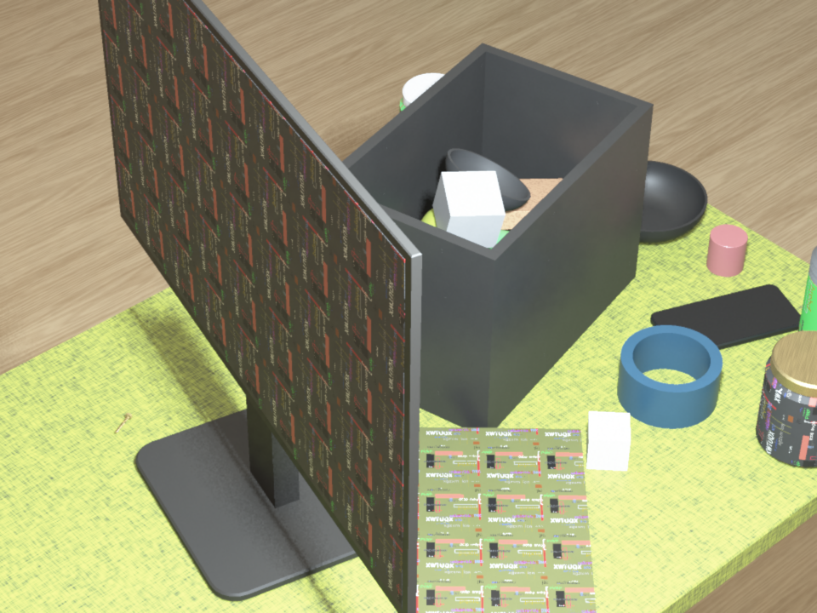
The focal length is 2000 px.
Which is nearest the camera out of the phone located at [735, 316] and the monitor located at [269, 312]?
monitor
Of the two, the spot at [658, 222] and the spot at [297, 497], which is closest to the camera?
spot at [297, 497]
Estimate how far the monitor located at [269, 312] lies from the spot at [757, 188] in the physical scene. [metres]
1.95
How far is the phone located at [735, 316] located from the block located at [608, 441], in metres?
0.27
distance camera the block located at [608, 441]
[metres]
1.88
